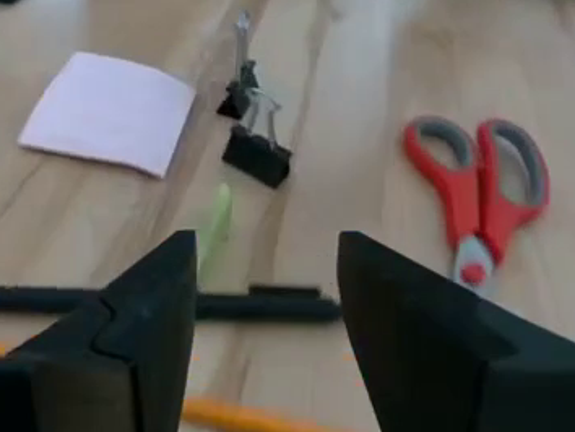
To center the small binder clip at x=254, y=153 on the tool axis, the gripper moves 0.8 cm to the right and 3.1 cm down.
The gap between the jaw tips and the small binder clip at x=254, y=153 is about 15.0 cm.
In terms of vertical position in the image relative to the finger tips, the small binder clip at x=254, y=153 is further up.
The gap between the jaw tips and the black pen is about 10.0 cm.
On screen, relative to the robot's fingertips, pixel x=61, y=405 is lower.
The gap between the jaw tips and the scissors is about 18.4 cm.
